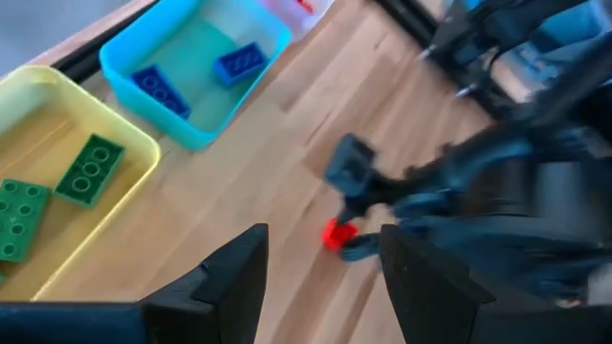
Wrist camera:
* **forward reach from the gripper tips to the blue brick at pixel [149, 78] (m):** 0.258
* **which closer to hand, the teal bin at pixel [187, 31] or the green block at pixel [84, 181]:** green block
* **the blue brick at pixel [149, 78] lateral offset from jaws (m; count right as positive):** -0.168
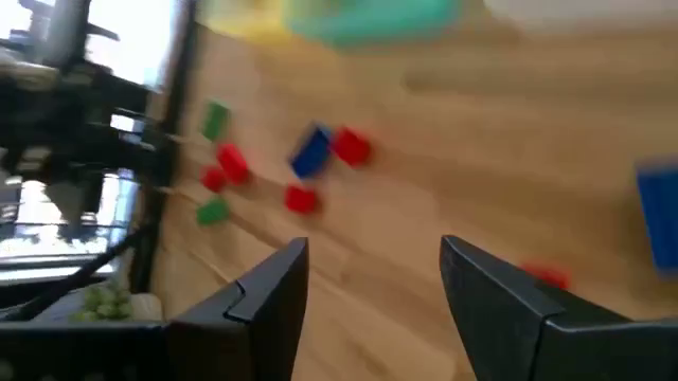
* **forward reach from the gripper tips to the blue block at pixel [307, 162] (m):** 0.310
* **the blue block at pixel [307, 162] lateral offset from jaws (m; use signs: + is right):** -0.058
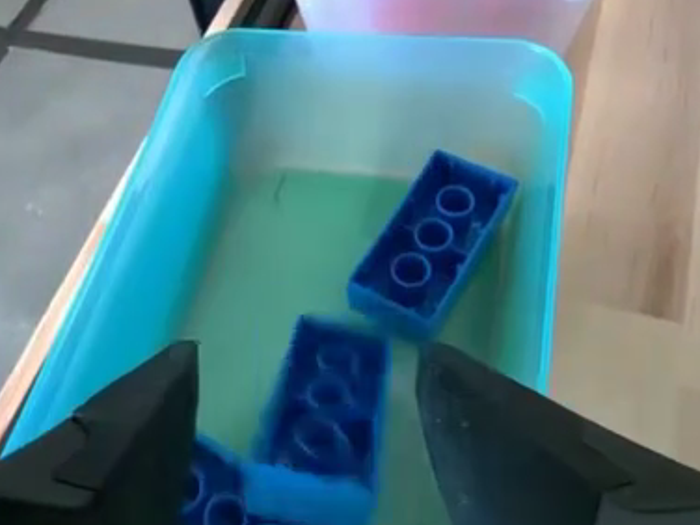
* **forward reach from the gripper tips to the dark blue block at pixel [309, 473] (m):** 0.043
